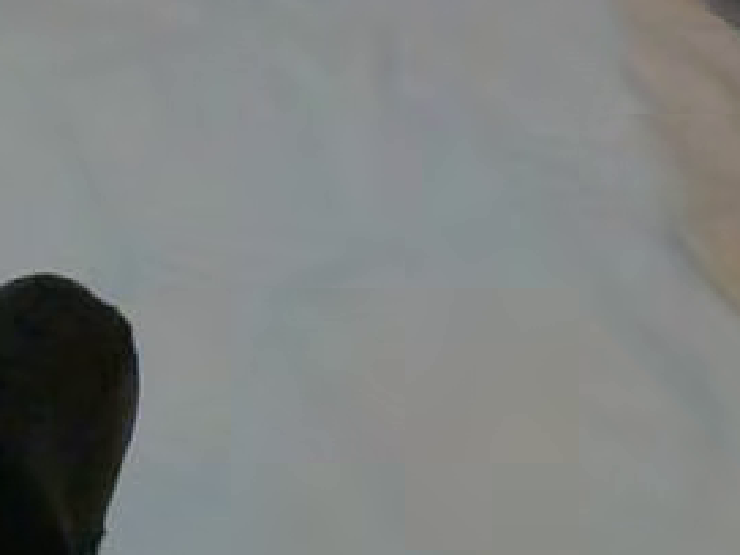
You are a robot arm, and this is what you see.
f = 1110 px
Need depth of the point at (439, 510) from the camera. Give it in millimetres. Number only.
229

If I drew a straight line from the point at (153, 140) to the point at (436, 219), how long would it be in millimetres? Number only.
84

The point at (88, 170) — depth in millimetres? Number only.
298

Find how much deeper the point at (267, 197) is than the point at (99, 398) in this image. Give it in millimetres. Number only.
198

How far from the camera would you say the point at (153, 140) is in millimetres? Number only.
307

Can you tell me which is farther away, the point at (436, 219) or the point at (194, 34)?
point at (194, 34)

